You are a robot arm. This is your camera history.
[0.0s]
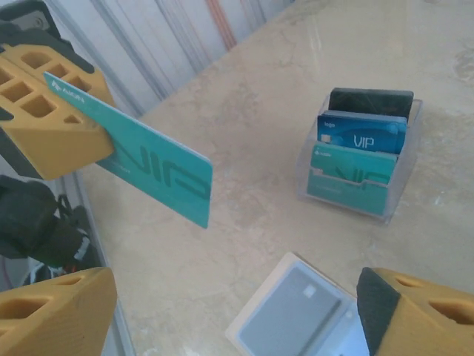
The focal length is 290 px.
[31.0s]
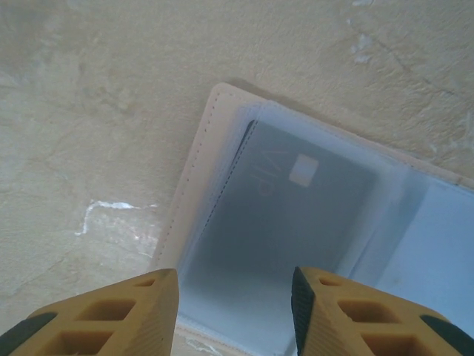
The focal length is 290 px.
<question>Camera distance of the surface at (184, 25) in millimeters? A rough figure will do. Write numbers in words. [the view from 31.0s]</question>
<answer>One hundred seventeen millimetres.</answer>
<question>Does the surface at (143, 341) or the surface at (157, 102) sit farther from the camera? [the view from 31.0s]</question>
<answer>The surface at (157, 102).</answer>
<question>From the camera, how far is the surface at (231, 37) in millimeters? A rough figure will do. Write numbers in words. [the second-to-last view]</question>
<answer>Seven hundred fifty-seven millimetres.</answer>
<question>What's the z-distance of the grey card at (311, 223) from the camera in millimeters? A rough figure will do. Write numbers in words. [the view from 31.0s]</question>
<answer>One hundred fifteen millimetres.</answer>
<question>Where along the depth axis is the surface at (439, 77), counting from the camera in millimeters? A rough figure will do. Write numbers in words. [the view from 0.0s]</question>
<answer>Three hundred eighty-six millimetres.</answer>
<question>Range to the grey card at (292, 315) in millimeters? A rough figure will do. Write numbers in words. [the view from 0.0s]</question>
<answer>Two hundred sixty-nine millimetres.</answer>
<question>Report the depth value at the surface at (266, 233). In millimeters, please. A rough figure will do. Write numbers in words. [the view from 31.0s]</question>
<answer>One hundred seventeen millimetres.</answer>
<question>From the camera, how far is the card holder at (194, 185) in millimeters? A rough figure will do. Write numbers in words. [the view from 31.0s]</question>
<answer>One hundred twenty-one millimetres.</answer>
